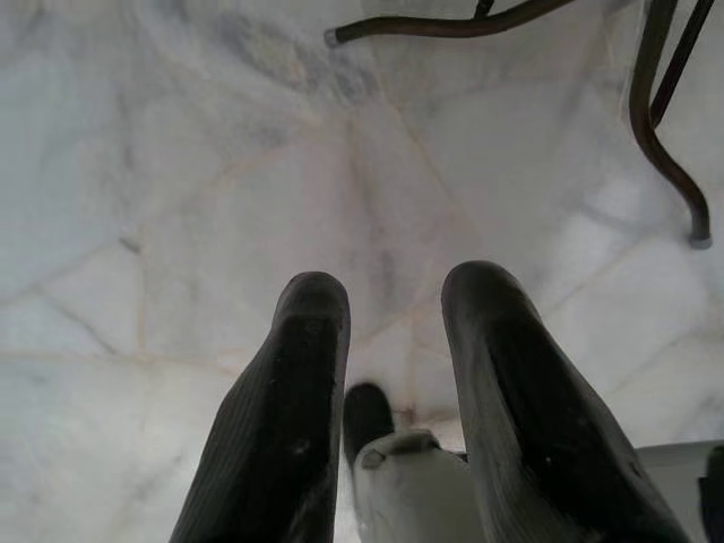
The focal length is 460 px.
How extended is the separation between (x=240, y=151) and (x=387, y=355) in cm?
36.1

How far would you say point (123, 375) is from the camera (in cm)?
62.7

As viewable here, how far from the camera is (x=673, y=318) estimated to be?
0.68 metres

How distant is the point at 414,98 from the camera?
0.68 meters

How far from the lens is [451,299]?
0.336 feet

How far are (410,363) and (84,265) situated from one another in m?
0.48

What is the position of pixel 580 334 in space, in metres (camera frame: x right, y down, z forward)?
(0.312, 0.091, 0.665)

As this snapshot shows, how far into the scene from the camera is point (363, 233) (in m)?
0.66

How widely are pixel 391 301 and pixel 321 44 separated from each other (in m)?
0.40

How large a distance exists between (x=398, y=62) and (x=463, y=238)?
0.28m

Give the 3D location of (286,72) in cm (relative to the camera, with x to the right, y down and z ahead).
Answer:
(-11.8, -29.4, 67.5)

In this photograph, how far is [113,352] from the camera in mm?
629

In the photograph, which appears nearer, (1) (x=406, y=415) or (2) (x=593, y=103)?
(1) (x=406, y=415)

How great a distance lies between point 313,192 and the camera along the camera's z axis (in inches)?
25.97

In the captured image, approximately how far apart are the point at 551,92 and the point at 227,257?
553mm

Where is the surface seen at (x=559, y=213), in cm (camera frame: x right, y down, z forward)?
(28.7, -8.7, 68.1)

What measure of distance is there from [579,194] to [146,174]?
25.07 inches

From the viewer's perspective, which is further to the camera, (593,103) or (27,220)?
(593,103)

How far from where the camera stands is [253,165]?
0.66 metres

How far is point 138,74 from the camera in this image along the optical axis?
2.181 feet

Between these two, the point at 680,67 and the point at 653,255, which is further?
the point at 653,255
